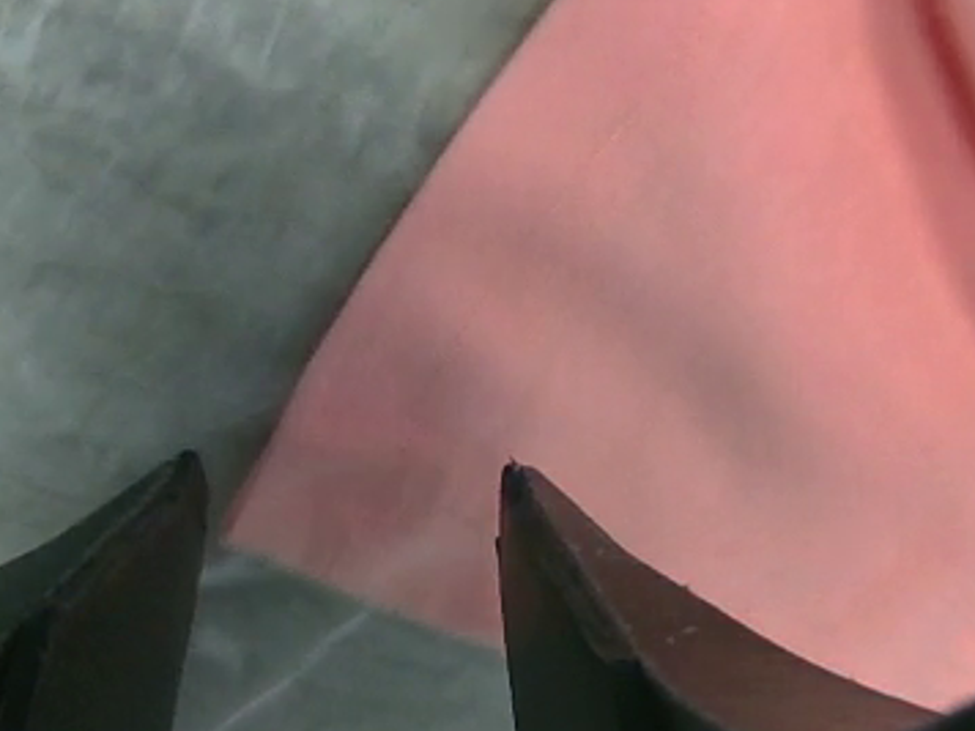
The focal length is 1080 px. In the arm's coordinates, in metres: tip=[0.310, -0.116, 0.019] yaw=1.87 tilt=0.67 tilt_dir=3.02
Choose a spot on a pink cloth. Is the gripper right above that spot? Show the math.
Pink cloth: at (839, 242)
Going straight down, the gripper lands at: (329, 462)
Offset right in the picture ≈ 0.083 m
Offset up in the picture ≈ 0.030 m
Picture right, in the arm's axes = (cos(yaw), sin(yaw)) = (cos(1.87), sin(1.87)) = (-0.295, 0.956)
Picture up, in the arm's axes = (-sin(yaw), cos(yaw)) = (-0.956, -0.295)
Move = offset right × picture right + offset up × picture up = 0.083 × (-0.295, 0.956) + 0.030 × (-0.956, -0.295) = (-0.053, 0.070) m
Target = tip + move = (0.310, -0.116) + (-0.053, 0.070) = (0.257, -0.046) m
Length of the move = √((-0.053)² + 0.070²) = 0.088 m
Lined up (within 0.02 m)? 0.088 ≥ 0.02, so no
